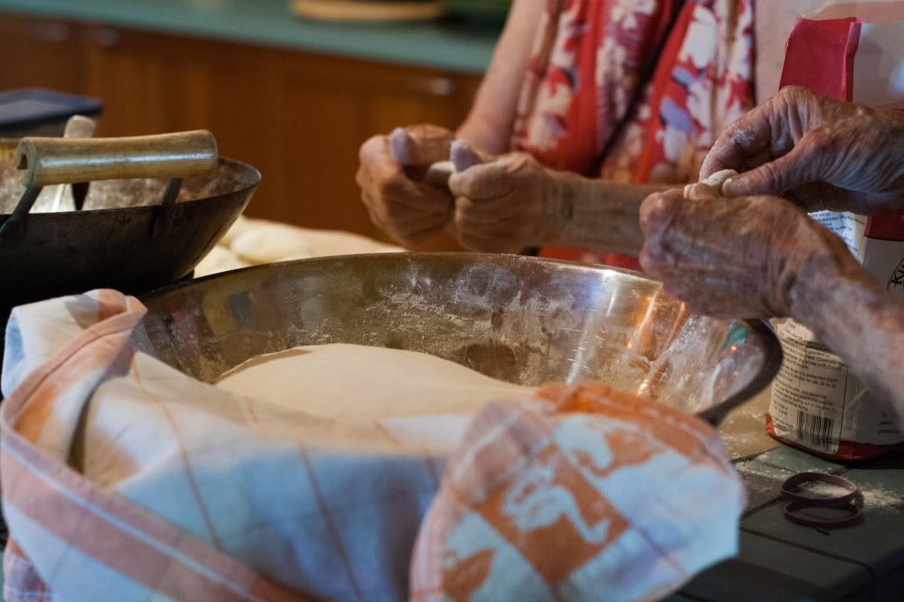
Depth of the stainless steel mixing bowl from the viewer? The stainless steel mixing bowl sits 97.0 centimetres from the camera.
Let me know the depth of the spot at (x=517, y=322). From the lens, the spot at (x=517, y=322) is about 96.7 centimetres away.
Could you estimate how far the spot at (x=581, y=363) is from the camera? The spot at (x=581, y=363) has a depth from the camera of 94.1 centimetres.
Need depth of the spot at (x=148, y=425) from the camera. The z-distance from the camera to the spot at (x=148, y=425) is 76.8 centimetres.
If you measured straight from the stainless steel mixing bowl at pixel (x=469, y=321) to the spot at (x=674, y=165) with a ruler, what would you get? distance from the stainless steel mixing bowl at pixel (x=469, y=321) to the spot at (x=674, y=165) is roughly 48.7 centimetres
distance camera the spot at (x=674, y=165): The distance between the camera and the spot at (x=674, y=165) comes out to 140.1 centimetres.
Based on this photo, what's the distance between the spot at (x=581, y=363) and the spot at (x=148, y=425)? Going straight from the spot at (x=581, y=363) to the spot at (x=148, y=425) covers 28.4 centimetres.
